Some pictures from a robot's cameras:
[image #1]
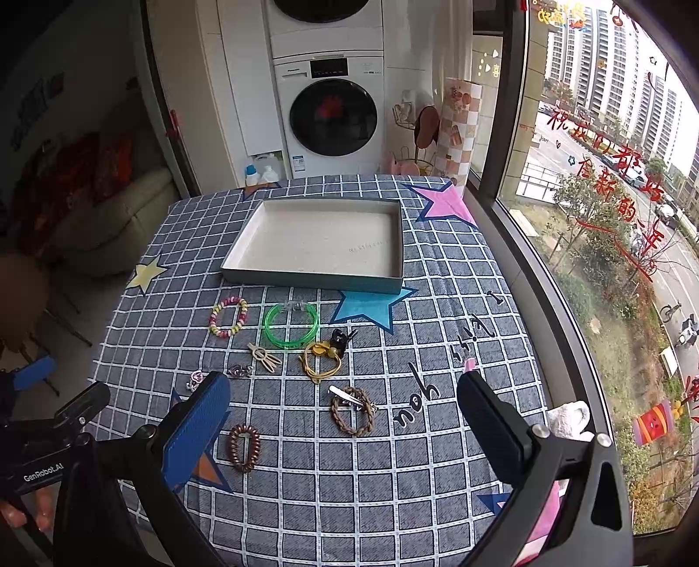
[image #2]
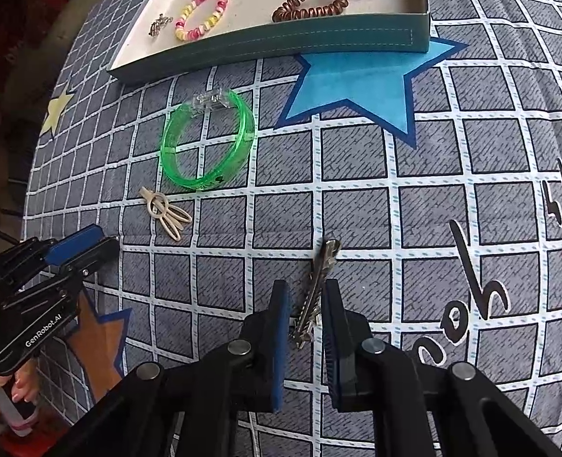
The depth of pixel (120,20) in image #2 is thirty-three centimetres.
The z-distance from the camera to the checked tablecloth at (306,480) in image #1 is twenty-five centimetres.
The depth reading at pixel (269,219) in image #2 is eighteen centimetres.
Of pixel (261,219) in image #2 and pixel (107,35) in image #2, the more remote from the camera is pixel (107,35) in image #2.
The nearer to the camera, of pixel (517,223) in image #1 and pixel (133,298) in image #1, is pixel (133,298) in image #1.
